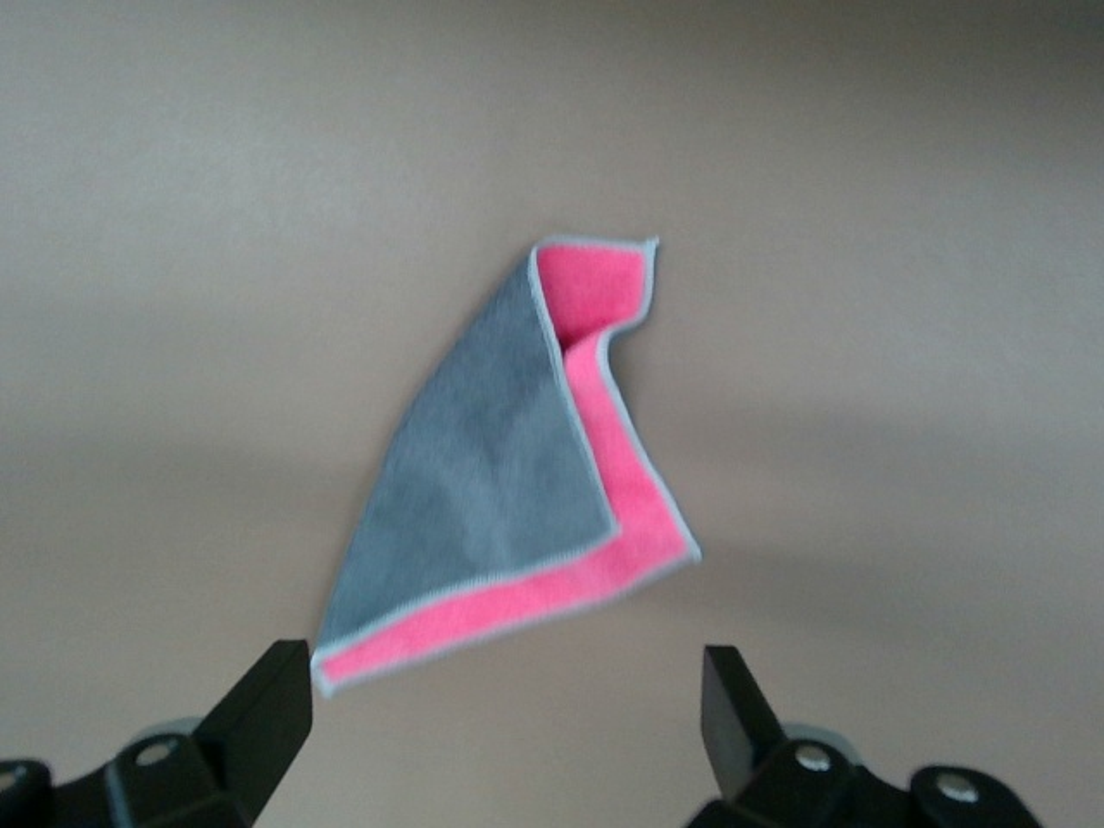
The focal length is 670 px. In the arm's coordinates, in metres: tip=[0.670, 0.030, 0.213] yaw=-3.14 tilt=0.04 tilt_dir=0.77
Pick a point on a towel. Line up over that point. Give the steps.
Towel: at (501, 475)
Going straight down, the gripper lands at: (544, 474)
Offset right in the picture ~ -0.023 m
Offset up in the picture ~ 0.000 m
Picture right, in the arm's axes = (cos(yaw), sin(yaw)) = (cos(-3.14), sin(-3.14)) = (-1.000, -0.002)
Picture up, in the arm's axes = (-sin(yaw), cos(yaw)) = (0.002, -1.000)
Move = offset right * picture right + offset up * picture up = -0.023 * (-1.000, -0.002) + 0.000 * (0.002, -1.000) = (0.023, 0.000) m
Target = tip + move = (0.670, 0.030) + (0.023, 0.000) = (0.693, 0.030) m
Length of the move = sqrt(0.023**2 + 0.000**2) = 0.023 m
Lined up before the move (within 0.02 m)? 0.023 >= 0.02, so no
